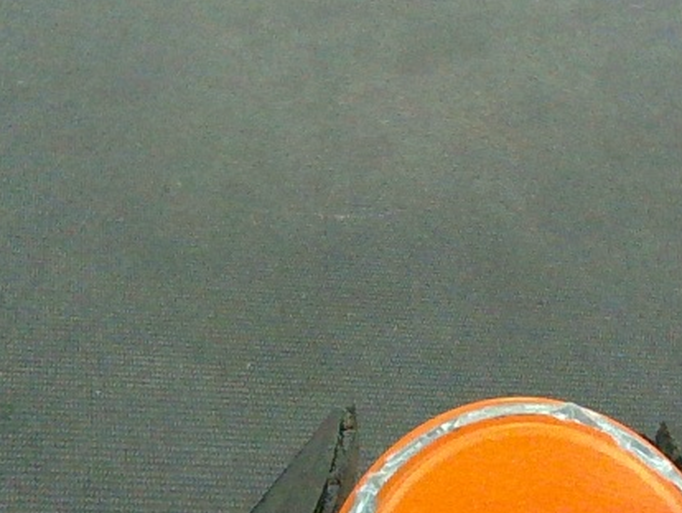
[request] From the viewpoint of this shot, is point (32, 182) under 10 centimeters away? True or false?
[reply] false
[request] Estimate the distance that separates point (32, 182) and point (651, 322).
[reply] 30.6 centimeters
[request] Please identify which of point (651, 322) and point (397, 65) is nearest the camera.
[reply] point (651, 322)
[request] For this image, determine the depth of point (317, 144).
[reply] 36.9 centimeters
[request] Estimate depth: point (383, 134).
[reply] 37.8 centimeters
